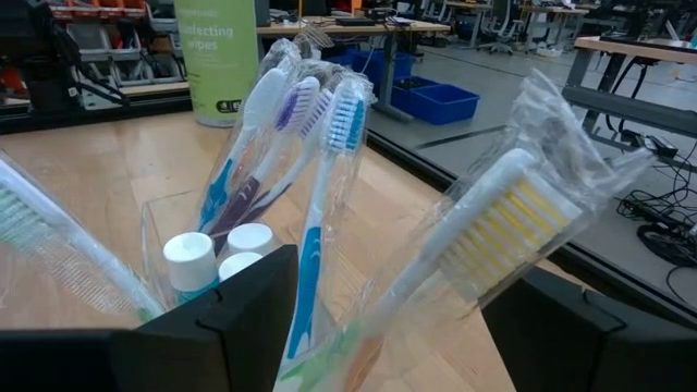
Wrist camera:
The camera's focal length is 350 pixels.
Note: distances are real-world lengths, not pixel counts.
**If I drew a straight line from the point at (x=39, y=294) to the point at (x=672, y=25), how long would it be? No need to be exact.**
Just about 2.8 m.

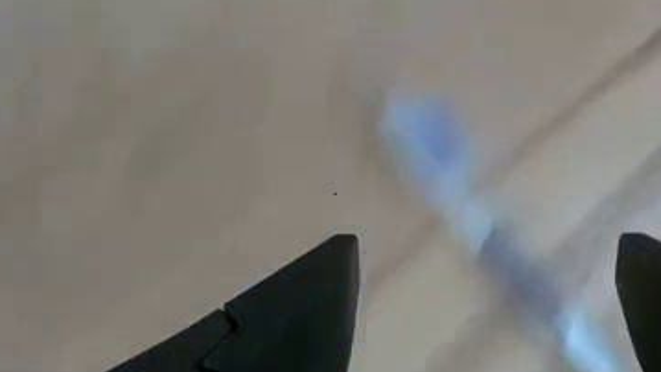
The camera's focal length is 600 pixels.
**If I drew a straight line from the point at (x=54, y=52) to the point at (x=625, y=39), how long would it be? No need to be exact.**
Just about 0.2 m.

